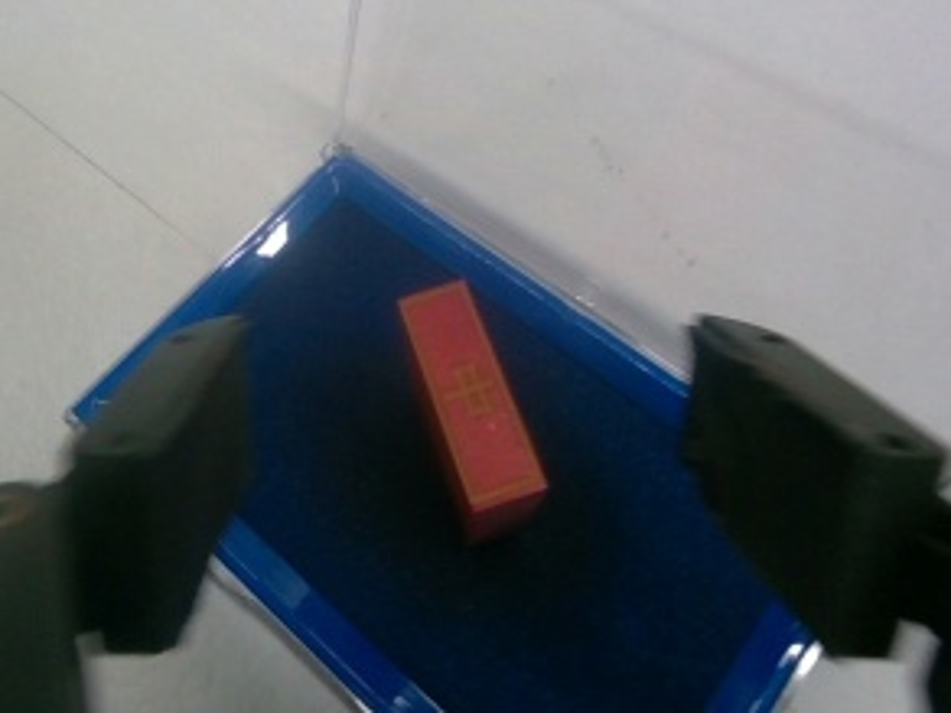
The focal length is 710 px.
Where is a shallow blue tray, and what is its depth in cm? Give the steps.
Position in the image: (607, 613)
Edge pixels: (323, 658), (626, 348)
Size in pixels = sqrt((626 - 323)^2 + (658 - 348)^2) = 433 px
Real size: about 8.0 cm
Distance = focal length * real size / size in pixels = 710 * 8.0 / 433 = 13.1 cm
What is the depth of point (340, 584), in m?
0.128
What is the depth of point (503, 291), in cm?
14.9
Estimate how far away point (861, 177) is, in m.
0.172
